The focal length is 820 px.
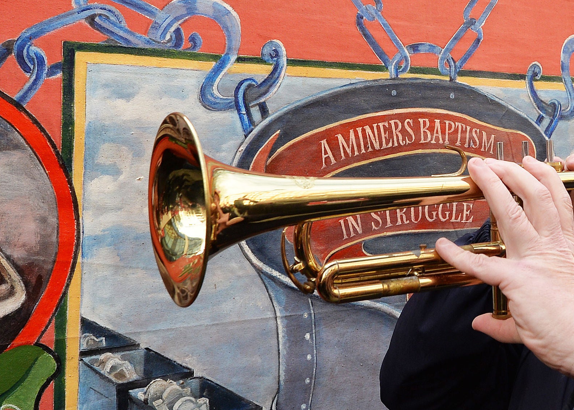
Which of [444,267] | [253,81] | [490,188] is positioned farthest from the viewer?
[253,81]

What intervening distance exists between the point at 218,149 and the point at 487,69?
104cm

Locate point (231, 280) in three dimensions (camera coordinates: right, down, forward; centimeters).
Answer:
(-15, 21, 230)

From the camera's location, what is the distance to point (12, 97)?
1932 millimetres

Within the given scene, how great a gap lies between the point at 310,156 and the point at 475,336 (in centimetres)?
74

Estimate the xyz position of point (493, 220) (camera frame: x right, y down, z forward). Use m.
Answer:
(0.47, 0.03, 1.85)

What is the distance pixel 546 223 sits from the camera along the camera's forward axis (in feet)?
4.72

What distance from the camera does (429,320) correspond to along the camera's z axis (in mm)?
1972

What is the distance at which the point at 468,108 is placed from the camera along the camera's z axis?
2.68m

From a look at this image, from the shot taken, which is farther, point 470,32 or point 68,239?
point 470,32

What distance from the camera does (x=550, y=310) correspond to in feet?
4.48

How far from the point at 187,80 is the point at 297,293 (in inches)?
27.6

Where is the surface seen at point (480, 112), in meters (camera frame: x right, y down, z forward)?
(0.66, -0.31, 2.71)

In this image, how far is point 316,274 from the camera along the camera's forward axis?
189 cm

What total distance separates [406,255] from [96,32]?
93 cm

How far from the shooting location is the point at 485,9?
2686 millimetres

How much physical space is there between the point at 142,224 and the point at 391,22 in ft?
3.25

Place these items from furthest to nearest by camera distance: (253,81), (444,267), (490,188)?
(253,81)
(444,267)
(490,188)

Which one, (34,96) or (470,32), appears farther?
(470,32)

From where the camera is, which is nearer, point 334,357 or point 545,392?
point 545,392

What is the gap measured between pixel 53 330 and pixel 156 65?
0.69 metres

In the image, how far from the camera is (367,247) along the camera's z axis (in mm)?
2553

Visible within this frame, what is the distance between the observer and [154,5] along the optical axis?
2080mm
